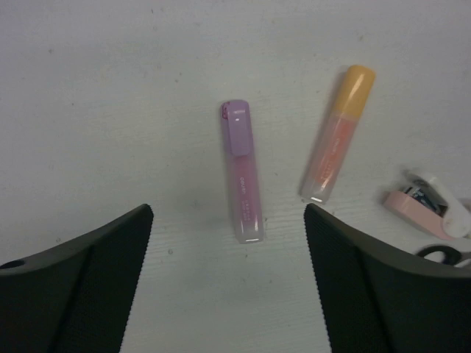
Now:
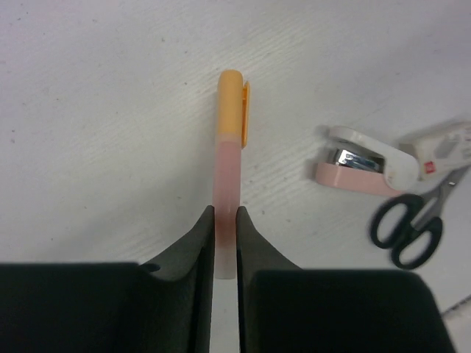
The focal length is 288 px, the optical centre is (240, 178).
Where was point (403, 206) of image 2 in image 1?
[443, 254]
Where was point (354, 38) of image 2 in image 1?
[450, 110]
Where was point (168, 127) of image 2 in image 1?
[290, 118]
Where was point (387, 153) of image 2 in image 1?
[452, 203]
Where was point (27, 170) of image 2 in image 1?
[176, 106]
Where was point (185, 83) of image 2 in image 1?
[316, 92]
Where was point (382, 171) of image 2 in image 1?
[442, 216]
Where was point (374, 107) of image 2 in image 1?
[447, 166]
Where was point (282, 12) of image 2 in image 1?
[405, 71]
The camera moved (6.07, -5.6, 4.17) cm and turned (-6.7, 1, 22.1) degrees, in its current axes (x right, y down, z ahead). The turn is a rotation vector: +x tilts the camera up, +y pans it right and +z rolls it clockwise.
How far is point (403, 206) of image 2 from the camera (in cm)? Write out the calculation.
Match in image 1: (443, 254)
Lens distortion: small
With the camera's turn undone = (443, 254) rotated by (6.7, -1, -22.1) degrees = (441, 140)
Parallax in y = 140 - 206 = -66 px
Pixels from centre = 140 - 178 = -38 px
Depth = (focal length * move down - pixels from centre * move ahead) / parallax = (288 * (-5.6) - (-38) * 4.17) / (-66) = (-1612.8 - (-158.46)) / (-66) = -1454.34 / (-66) = 22.0 cm
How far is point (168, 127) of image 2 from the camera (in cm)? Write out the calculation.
Match in image 1: (290, 118)
Lens distortion: small
With the camera's turn undone = (290, 118) rotated by (6.7, -1, -22.1) degrees = (253, 69)
Parallax in x = 253 - 168 = 85 px
Pixels from centre = 253 - 240 = 13 px
Depth = (focal length * move right - pixels from centre * move ahead) / parallax = (288 * 6.07 - 13 * 4.17) / 85 = (1748.16 - 54.21) / 85 = 1693.95 / 85 = 19.9 cm
